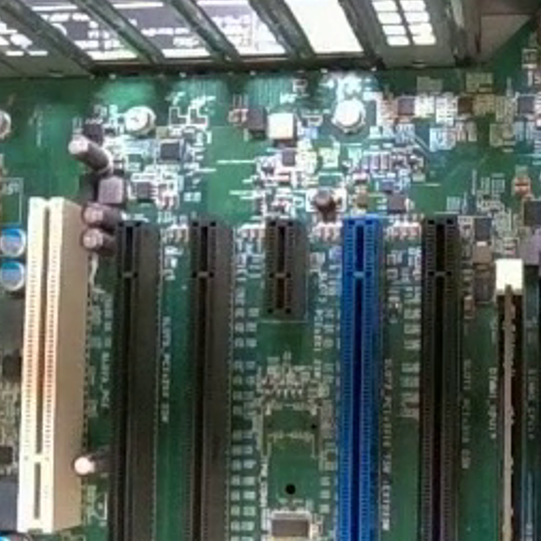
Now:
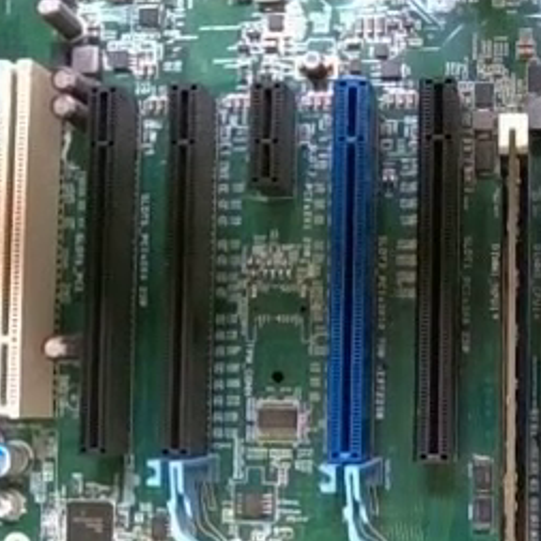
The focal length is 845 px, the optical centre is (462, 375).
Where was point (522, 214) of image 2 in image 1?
[518, 349]
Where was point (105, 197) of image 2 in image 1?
[131, 324]
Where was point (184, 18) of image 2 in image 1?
[203, 151]
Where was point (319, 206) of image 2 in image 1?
[329, 330]
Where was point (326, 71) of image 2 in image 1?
[335, 204]
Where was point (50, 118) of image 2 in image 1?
[79, 250]
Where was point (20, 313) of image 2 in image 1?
[52, 433]
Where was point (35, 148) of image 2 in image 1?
[66, 278]
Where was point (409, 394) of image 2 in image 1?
[413, 507]
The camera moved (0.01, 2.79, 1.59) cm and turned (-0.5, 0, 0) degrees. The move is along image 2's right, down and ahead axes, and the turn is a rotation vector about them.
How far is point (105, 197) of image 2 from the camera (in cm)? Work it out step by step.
In image 1: (131, 324)
Lens distortion: small
Corrected for the turn = (131, 324) rotated by (0.5, 0, 0) degrees = (131, 317)
Shift in y = 317 - 197 = 120 px
Pixels from centre = 317 - 375 = -58 px
Depth = (focal length * move down - pixels from centre * move ahead) / shift = (845 * 2.79 - (-58) * 1.59) / 120 = (2357.55 - (-92.22)) / 120 = 2449.77 / 120 = 20.4 cm
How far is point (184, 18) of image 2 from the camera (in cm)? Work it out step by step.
In image 1: (203, 151)
Lens distortion: small
Corrected for the turn = (203, 151) rotated by (0.5, 0, 0) degrees = (202, 143)
Shift in y = 143 - 18 = 125 px
Pixels from centre = 143 - 375 = -232 px
Depth = (focal length * move down - pixels from centre * move ahead) / shift = (845 * 2.79 - (-232) * 1.59) / 125 = (2357.55 - (-368.88)) / 125 = 2726.43 / 125 = 21.8 cm
